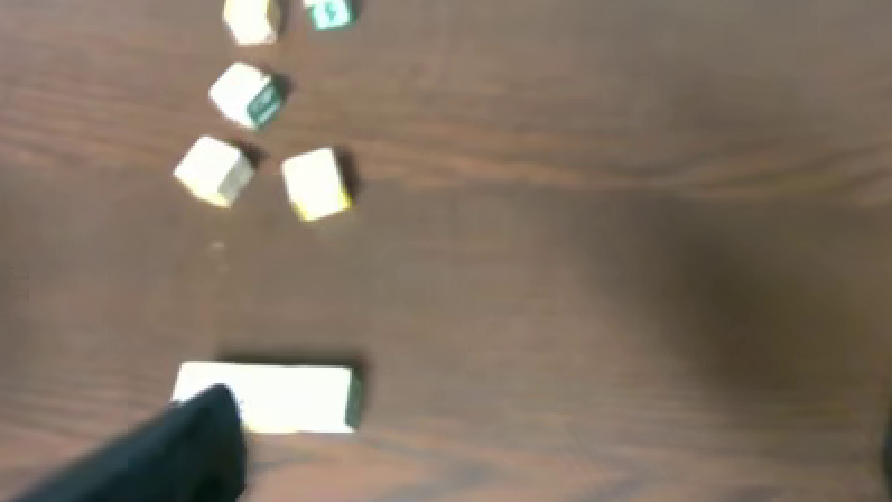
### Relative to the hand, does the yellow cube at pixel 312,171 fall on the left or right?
left

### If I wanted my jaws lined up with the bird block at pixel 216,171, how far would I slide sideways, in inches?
left 8.6 inches

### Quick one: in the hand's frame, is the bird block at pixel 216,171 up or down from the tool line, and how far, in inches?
down 4.6 inches

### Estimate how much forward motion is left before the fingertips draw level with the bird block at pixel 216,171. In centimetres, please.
around 35.2 centimetres

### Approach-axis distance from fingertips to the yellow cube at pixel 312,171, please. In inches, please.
around 13.9 inches

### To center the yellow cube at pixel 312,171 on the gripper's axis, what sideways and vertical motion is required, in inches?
left 6.1 inches, then down 4.6 inches

